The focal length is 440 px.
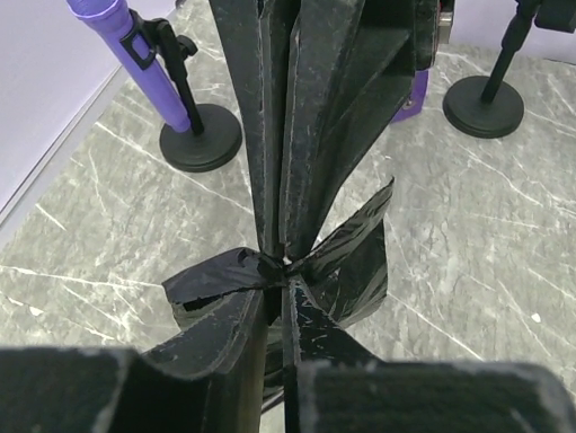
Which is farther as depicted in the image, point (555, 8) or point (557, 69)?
point (557, 69)

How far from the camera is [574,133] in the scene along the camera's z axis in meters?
0.602

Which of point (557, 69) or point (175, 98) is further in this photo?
point (557, 69)

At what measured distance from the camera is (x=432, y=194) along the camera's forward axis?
56.4 centimetres

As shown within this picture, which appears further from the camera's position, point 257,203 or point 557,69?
point 557,69

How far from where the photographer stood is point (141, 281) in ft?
1.726

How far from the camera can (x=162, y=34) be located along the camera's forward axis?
1.529ft

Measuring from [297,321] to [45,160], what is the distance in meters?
0.663

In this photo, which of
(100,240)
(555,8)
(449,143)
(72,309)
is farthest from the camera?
(449,143)

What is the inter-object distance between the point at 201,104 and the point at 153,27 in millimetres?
189

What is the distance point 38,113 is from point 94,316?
315 millimetres

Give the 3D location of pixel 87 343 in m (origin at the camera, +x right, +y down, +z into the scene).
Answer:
(-0.225, 0.142, 0.491)

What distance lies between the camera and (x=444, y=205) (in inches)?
21.80

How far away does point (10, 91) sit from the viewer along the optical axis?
22.68 inches

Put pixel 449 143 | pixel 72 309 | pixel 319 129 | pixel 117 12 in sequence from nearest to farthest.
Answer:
pixel 319 129, pixel 117 12, pixel 72 309, pixel 449 143

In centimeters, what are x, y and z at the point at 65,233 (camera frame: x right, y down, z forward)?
(-28.4, 2.2, 56.5)

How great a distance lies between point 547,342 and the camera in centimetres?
46.2

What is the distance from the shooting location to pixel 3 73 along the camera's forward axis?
21.97 inches

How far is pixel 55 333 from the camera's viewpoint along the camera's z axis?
500 millimetres

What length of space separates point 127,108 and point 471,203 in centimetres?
51.0

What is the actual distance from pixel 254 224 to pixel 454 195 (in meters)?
0.258

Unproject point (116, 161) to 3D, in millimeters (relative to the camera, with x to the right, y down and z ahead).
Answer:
(-239, -76, 619)

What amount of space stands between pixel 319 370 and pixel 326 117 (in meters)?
0.092
